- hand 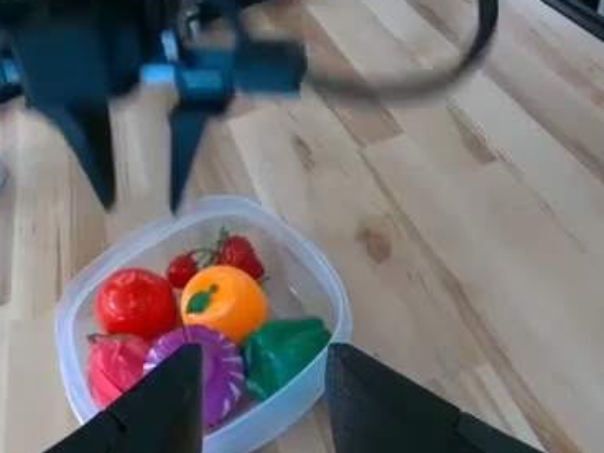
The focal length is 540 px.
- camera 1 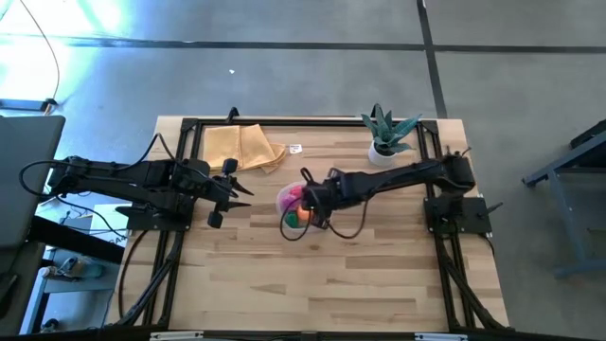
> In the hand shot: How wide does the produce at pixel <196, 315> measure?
5 cm
